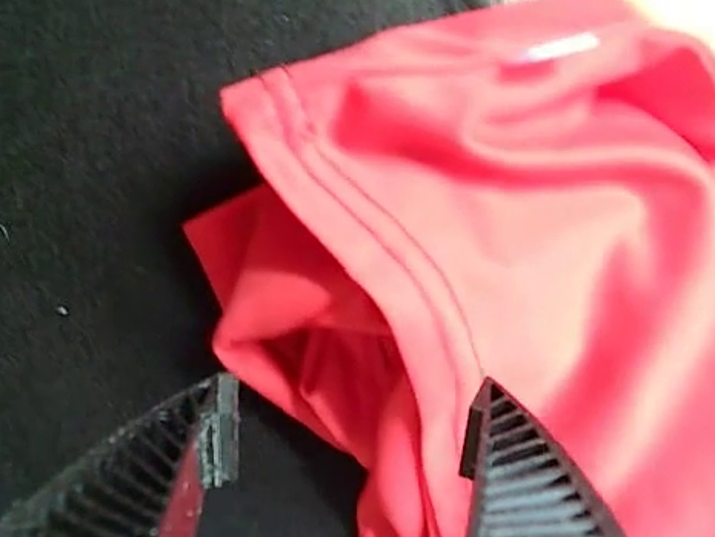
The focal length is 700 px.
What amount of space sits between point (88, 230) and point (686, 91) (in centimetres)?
16.8

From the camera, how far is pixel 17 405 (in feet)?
0.664

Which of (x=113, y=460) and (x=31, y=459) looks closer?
(x=113, y=460)

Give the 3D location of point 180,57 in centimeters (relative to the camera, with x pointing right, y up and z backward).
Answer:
(-5.2, 6.2, -20.3)

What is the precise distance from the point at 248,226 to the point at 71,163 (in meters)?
0.057

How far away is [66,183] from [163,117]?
3.5 cm

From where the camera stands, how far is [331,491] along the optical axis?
209 mm

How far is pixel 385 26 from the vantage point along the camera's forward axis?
20.8 cm

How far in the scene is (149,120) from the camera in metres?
0.203

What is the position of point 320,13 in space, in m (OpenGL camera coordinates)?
(-0.011, 0.074, -0.206)

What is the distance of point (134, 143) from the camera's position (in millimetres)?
203

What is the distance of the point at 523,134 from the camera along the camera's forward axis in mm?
182

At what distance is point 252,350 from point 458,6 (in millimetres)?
116

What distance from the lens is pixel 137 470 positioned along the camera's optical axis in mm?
99

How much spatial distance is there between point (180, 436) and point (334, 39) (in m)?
0.136

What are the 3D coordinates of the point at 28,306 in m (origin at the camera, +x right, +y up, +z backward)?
(-0.098, -0.011, -0.202)

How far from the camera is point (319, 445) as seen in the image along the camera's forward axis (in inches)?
8.22

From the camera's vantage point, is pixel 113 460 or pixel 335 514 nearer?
pixel 113 460

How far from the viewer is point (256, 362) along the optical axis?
0.629 ft

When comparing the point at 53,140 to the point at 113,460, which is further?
the point at 53,140

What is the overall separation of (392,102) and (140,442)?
3.93 inches
